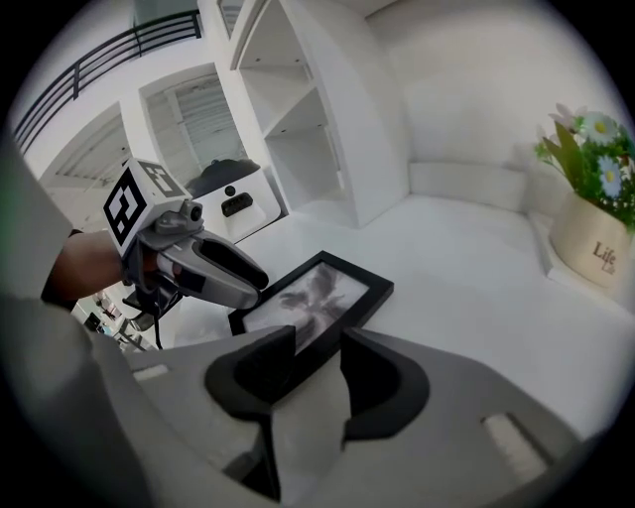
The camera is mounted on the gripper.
Checking: how far is the point at <443, 306> from my camera right now? Answer: approximately 0.114 m
Find the depth of the point at <398, 348>. Answer: approximately 0.067 m
Need depth of the point at <414, 217> from the camera. Answer: approximately 0.256 m
Which one is closer to the lens, the point at <222, 239> or the point at <211, 268>, in this image? Answer: the point at <211, 268>
